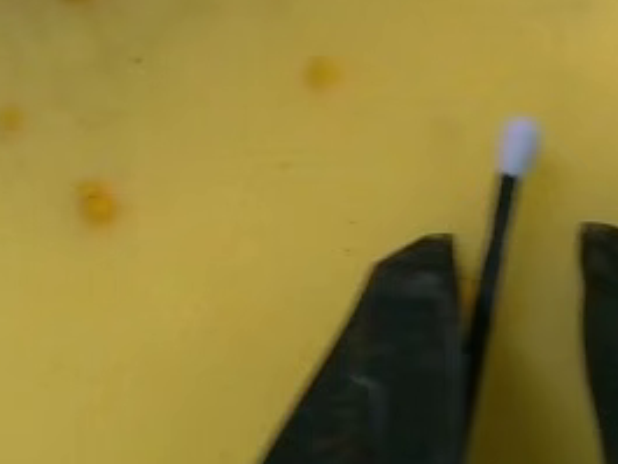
Is distance camera to the point at [327, 45] smaller than 11 inches?
1. No
2. Yes
-> 2.
Estimate how far from the lens the point at [47, 10] is.
1. 3.2 inches
2. 4.9 inches
3. 7.4 inches
4. 2.1 inches
-> 2.
Tell me if the point at [115, 66] is farther away than the point at [549, 329].
1. No
2. Yes
-> 2.
